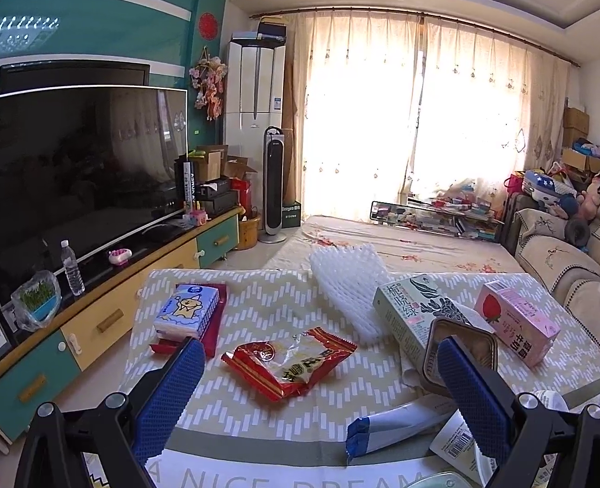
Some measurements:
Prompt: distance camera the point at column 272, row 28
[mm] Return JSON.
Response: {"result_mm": 1985}

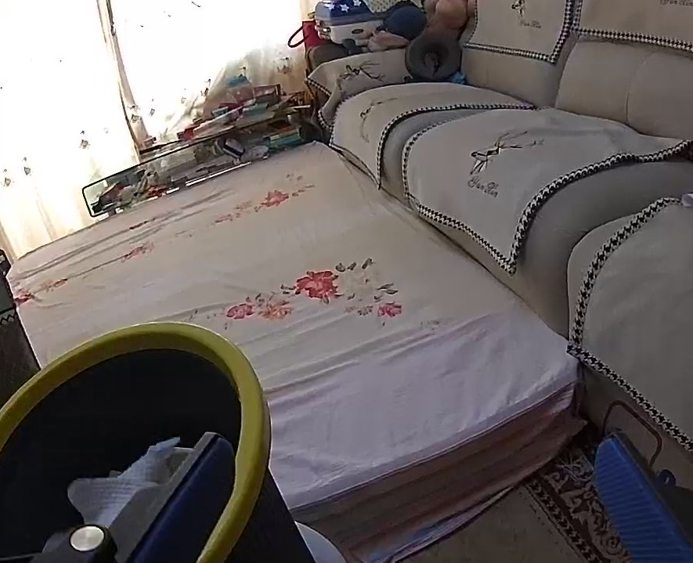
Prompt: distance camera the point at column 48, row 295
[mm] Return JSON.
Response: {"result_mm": 1636}

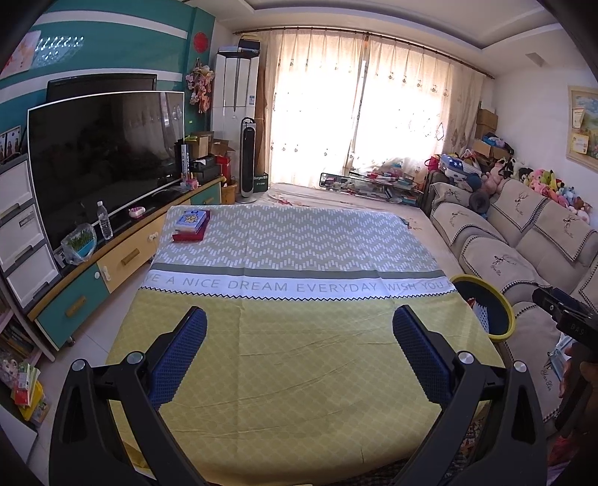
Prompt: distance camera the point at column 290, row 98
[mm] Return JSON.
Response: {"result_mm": 2464}

